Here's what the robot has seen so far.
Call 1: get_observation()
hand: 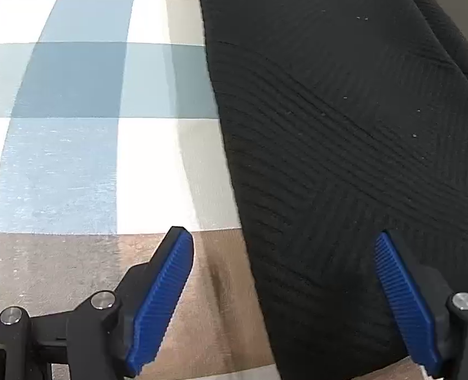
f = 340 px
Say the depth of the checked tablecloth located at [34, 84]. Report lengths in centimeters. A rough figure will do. 18 centimetres.
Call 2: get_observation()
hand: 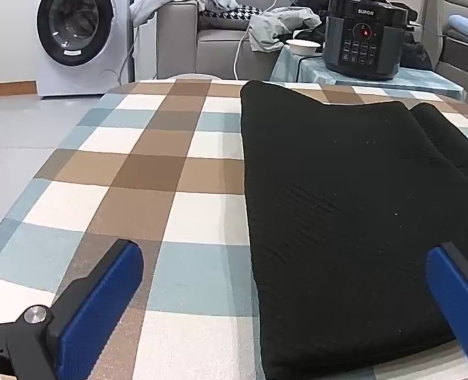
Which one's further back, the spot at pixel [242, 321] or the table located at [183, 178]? The table located at [183, 178].
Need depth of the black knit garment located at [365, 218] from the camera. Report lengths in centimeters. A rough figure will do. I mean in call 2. 25 centimetres.
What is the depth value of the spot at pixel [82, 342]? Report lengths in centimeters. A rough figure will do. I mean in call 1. 7 centimetres.
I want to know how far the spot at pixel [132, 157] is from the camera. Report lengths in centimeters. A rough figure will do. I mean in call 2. 37 centimetres.
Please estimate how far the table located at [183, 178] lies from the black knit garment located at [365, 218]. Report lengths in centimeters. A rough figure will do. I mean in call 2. 18 centimetres.
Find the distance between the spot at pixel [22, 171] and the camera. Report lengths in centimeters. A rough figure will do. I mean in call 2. 130 centimetres.
